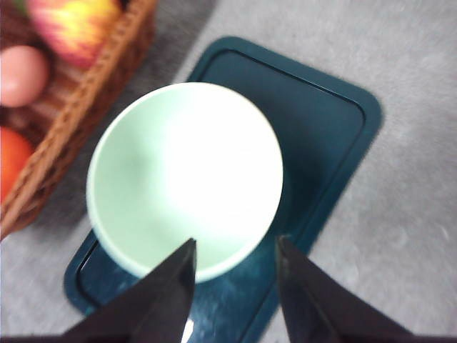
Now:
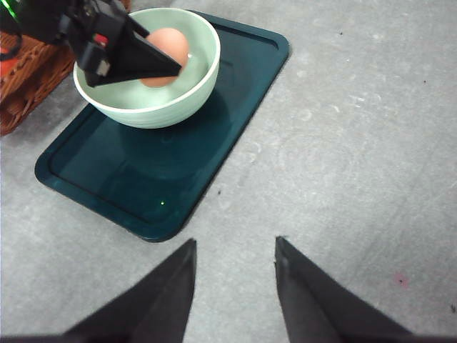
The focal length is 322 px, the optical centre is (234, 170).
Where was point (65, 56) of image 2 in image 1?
[81, 129]
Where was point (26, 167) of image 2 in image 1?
[55, 274]
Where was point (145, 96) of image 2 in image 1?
[182, 192]
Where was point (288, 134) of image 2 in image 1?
[371, 268]
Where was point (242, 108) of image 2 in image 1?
[308, 222]
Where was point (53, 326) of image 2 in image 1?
out of view
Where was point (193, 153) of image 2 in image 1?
[244, 285]
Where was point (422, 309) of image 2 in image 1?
out of view
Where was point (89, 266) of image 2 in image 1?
out of view
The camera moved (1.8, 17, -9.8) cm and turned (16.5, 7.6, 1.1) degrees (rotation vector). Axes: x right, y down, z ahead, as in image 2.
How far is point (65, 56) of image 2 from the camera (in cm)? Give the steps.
In image 1: (81, 129)
Lens distortion: small
With the camera's turn undone = (81, 129) rotated by (-16.5, -7.6, -1.1) degrees = (23, 227)
Disparity in y = 227 - 56 = 171 px
Pixels from centre = 227 - 170 = 57 px
Depth = (focal length * move down - pixels from centre * move ahead) / disparity = (322 * 17 - 57 * (-9.8)) / 171 = (5474 - (-558.6)) / 171 = 6032.6 / 171 = 35.3 cm
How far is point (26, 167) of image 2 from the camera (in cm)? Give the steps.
In image 1: (55, 274)
Lens distortion: small
With the camera's turn undone = (55, 274) rotated by (-16.5, -7.6, -1.1) degrees = (-39, 414)
Disparity in y = 414 - 167 = 247 px
Pixels from centre = 414 - 170 = 244 px
Depth = (focal length * move down - pixels from centre * move ahead) / disparity = (322 * 17 - 244 * (-9.8)) / 247 = (5474 - (-2391.2)) / 247 = 7865.2 / 247 = 31.8 cm
